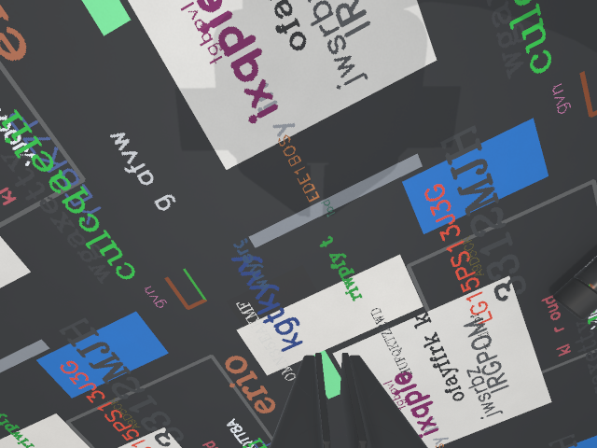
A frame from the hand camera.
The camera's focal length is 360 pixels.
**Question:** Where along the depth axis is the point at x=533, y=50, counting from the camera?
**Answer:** 6.0 inches

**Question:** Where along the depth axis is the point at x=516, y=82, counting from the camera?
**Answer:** 6.1 inches

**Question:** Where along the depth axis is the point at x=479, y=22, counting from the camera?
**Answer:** 5.8 inches

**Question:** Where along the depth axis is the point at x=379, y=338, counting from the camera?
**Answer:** 7.8 inches

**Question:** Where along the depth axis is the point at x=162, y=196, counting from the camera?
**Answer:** 6.5 inches

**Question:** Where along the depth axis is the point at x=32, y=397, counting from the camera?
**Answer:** 7.9 inches

